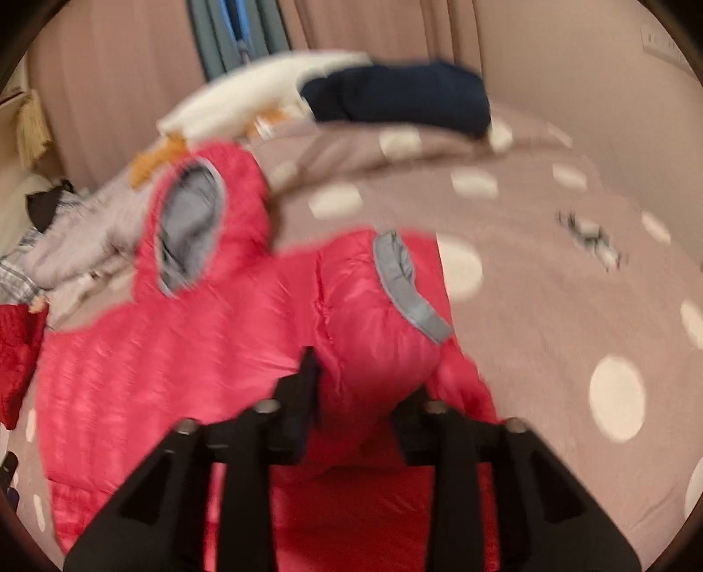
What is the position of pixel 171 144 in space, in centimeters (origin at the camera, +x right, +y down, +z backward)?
(-40.2, -31.9, -43.5)

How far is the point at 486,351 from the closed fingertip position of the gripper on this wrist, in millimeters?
103

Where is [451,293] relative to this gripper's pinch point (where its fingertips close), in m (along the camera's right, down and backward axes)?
(0.080, -0.032, -0.082)

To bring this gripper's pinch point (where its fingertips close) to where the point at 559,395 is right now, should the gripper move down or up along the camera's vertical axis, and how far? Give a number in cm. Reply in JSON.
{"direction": "down", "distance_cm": 3.7}

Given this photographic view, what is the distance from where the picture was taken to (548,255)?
215 mm

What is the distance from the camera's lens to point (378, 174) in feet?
1.236

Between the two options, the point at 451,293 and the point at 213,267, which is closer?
the point at 451,293

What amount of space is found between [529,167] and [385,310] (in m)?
0.420

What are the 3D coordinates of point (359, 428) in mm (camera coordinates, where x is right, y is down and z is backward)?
(3, 55, -95)

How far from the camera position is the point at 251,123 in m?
0.457

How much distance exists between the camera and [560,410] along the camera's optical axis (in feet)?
0.414

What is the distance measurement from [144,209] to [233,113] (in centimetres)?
26.0

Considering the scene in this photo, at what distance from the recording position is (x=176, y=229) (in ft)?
0.930

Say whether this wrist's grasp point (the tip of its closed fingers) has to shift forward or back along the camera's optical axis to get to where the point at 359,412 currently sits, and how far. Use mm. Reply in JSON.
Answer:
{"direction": "back", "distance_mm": 38}

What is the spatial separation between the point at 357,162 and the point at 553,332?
327 millimetres

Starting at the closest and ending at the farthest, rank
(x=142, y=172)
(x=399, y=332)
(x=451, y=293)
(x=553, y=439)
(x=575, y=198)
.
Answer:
(x=399, y=332) < (x=553, y=439) < (x=451, y=293) < (x=575, y=198) < (x=142, y=172)

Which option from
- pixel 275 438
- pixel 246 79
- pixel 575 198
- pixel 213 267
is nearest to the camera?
pixel 275 438

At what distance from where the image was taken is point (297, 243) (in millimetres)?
292

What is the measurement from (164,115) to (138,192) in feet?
2.810

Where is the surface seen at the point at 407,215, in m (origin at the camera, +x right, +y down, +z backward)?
(0.061, -0.082, -0.294)

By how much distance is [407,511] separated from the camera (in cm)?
10.8

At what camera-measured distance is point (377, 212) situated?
307 millimetres

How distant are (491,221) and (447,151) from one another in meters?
0.173

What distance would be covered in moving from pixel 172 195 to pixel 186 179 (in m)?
0.029

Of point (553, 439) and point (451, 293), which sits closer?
point (553, 439)

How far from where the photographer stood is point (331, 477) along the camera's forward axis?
5.08 inches

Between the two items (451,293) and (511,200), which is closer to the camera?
(451,293)
